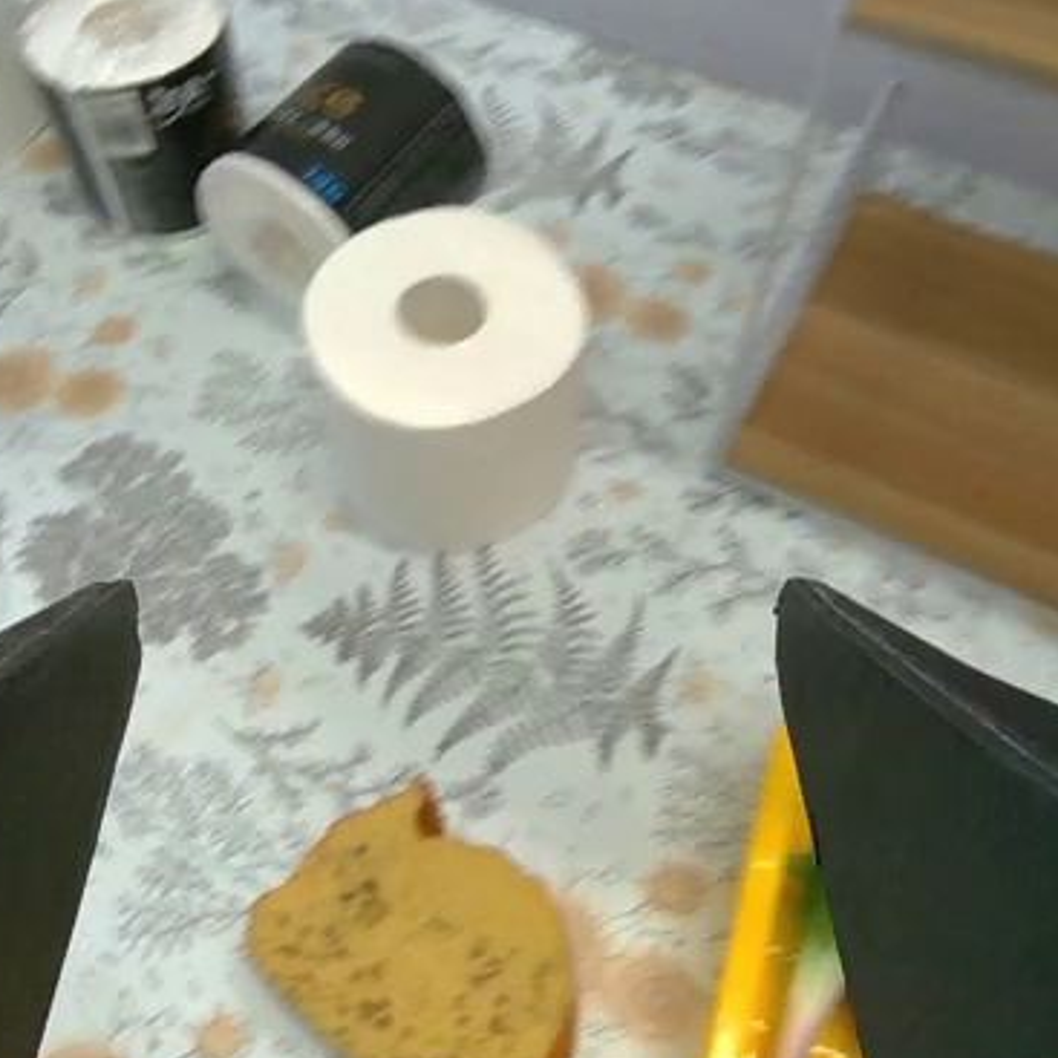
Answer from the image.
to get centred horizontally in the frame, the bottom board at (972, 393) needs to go left.
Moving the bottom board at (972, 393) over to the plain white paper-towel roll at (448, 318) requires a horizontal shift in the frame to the left.
